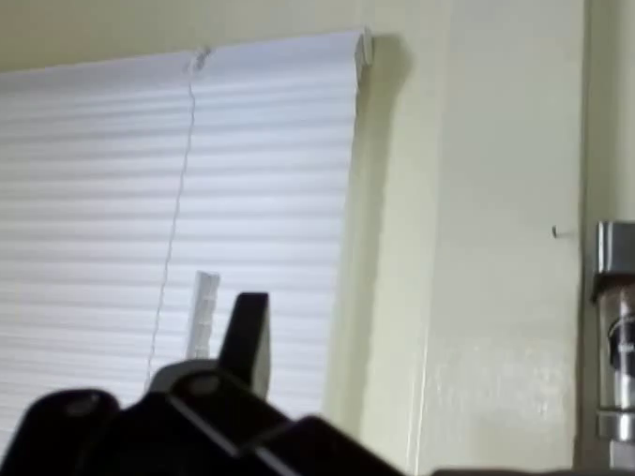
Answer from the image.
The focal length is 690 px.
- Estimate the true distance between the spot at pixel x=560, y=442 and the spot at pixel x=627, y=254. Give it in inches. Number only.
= 4.1
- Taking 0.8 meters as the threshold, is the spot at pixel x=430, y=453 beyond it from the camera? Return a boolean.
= false
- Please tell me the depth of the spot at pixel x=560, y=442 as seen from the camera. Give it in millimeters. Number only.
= 357
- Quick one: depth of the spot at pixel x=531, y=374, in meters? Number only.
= 0.372
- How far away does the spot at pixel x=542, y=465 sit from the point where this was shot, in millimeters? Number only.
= 357
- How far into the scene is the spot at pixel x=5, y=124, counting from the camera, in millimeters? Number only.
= 773
